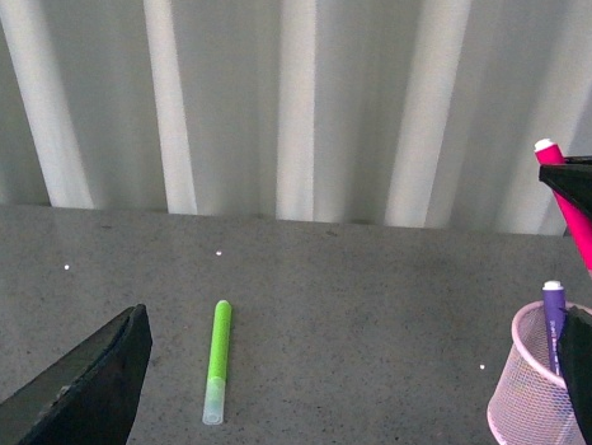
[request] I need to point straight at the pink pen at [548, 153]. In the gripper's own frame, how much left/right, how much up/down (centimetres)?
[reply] The in-plane displacement from the gripper axis to the pink pen at [548, 153] amounts to 14.5 cm to the right and 5.2 cm down.
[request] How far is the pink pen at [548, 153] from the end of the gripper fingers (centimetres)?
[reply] Distance is 26.7 cm.
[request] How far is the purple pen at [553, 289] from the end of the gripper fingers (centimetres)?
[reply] Distance is 32.7 cm.
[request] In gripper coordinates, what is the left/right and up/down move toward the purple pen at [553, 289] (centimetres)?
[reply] Shift 17.7 cm to the right and 16.2 cm down.
